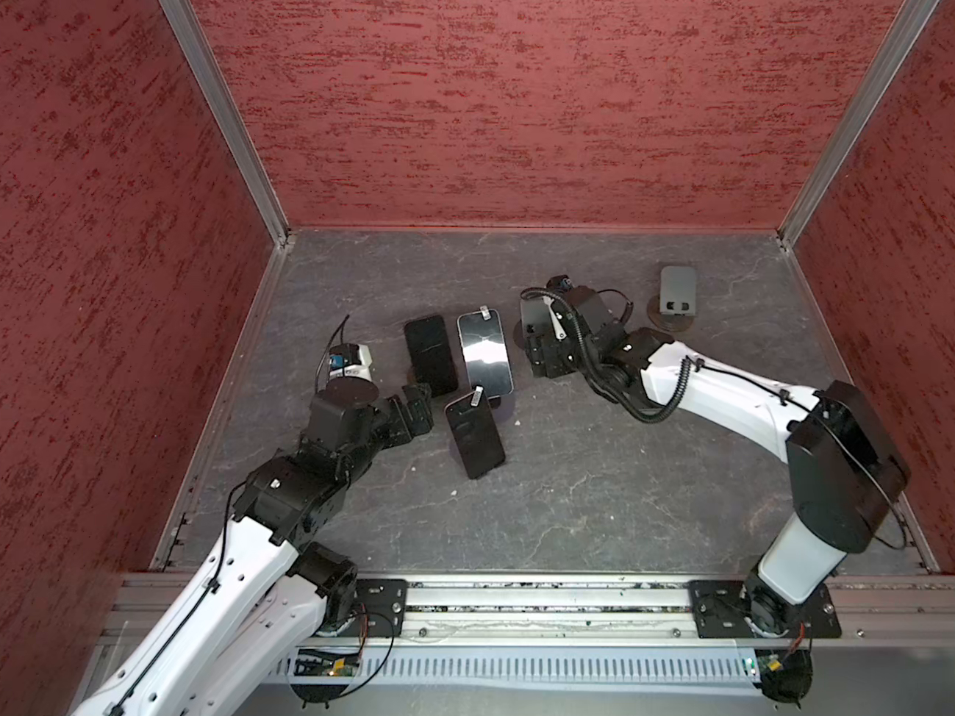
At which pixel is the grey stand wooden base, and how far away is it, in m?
(678, 282), 1.038 m
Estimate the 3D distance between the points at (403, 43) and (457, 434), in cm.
66.1
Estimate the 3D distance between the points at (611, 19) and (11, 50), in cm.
79.9
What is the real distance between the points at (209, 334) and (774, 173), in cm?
118.9
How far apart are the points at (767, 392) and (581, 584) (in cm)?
45.5
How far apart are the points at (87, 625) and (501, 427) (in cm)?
62.7
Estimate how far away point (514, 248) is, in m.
1.208
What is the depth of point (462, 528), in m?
0.826
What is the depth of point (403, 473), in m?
0.880
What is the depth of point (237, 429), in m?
0.937
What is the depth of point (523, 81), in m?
0.970
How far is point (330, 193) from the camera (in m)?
1.194
